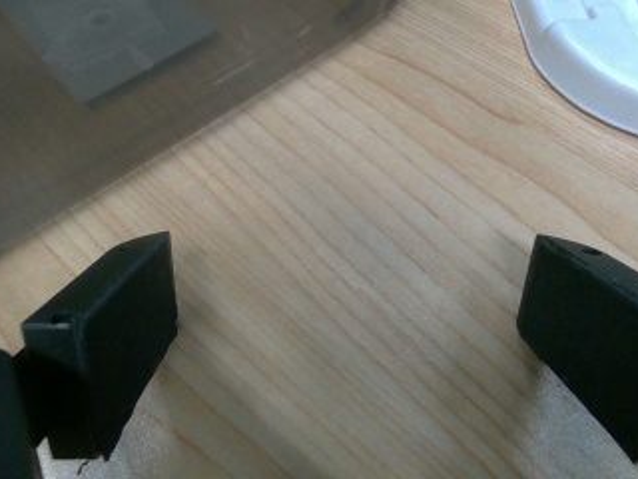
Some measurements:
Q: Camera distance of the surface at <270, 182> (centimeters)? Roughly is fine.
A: 12 cm
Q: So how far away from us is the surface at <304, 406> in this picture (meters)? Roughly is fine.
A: 0.09 m
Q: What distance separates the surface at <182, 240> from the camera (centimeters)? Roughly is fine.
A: 11 cm
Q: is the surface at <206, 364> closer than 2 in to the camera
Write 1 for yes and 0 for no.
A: 0
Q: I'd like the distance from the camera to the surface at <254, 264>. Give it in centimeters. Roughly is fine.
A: 11 cm
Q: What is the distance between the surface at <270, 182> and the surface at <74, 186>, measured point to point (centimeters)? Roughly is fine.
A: 5 cm
